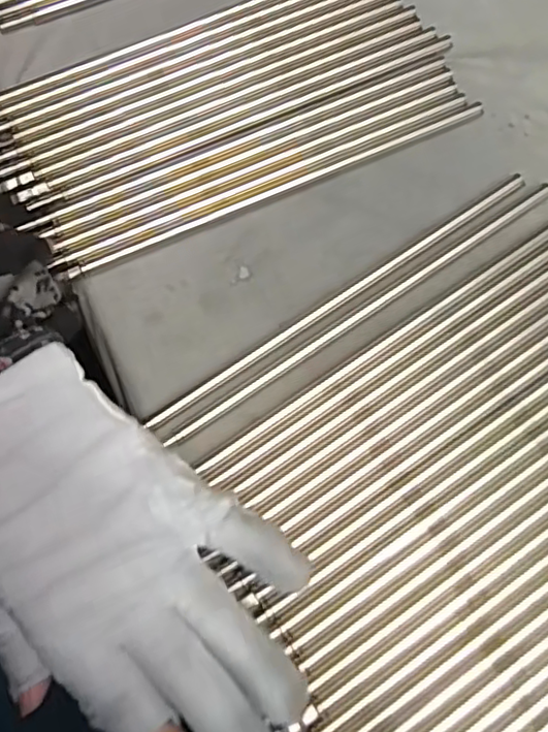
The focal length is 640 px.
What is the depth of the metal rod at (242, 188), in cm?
31.9
